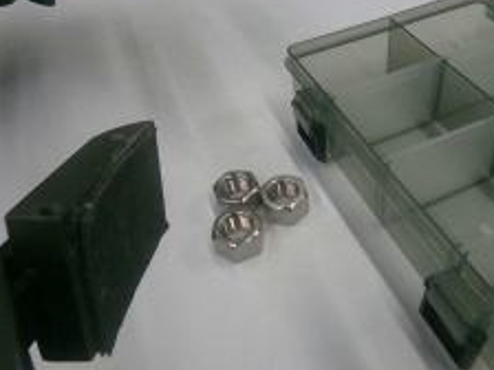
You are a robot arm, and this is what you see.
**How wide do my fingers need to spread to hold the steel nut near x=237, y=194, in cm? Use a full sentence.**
The true width of the steel nut near x=237, y=194 is 2.1 centimetres.

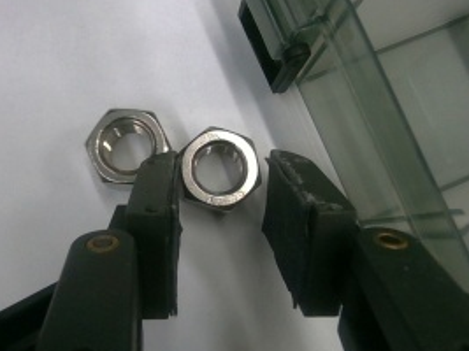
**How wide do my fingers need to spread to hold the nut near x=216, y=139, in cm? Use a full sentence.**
The true width of the nut near x=216, y=139 is 1.9 centimetres.

